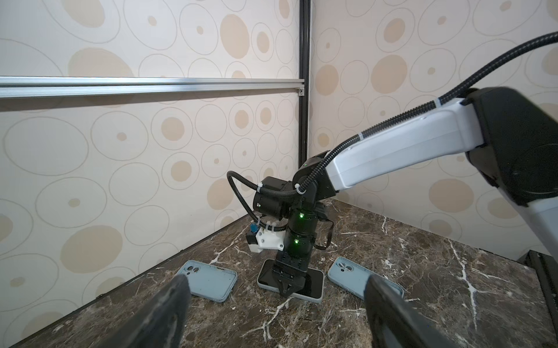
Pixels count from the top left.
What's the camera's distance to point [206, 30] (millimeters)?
Maybe 517 mm.
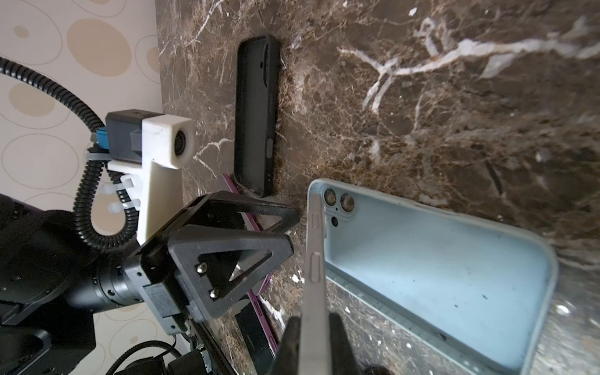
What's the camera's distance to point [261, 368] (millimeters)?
Maybe 308 mm.
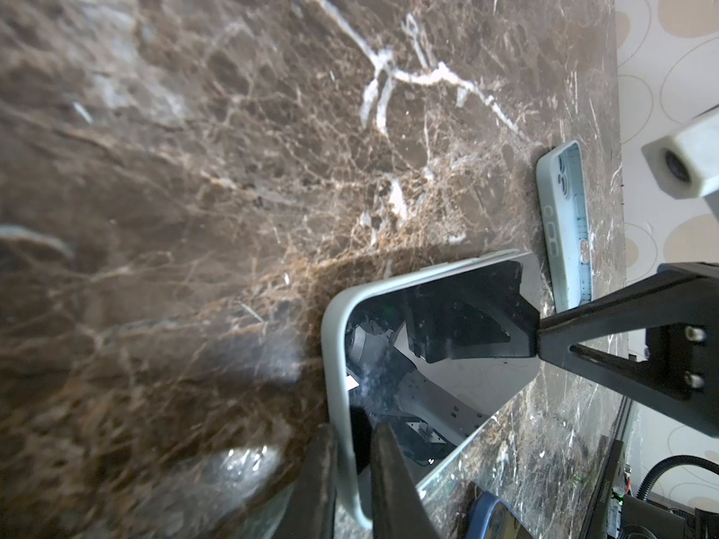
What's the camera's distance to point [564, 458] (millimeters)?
Maybe 273 mm.
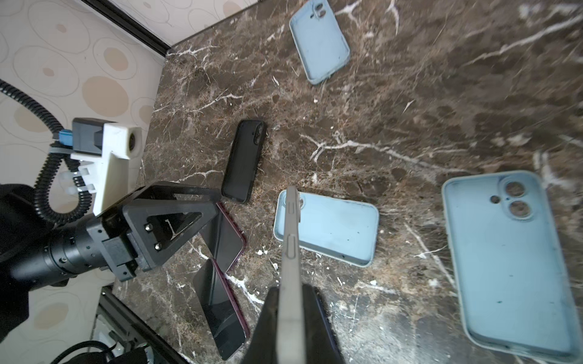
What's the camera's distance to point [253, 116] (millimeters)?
Maybe 401 mm.
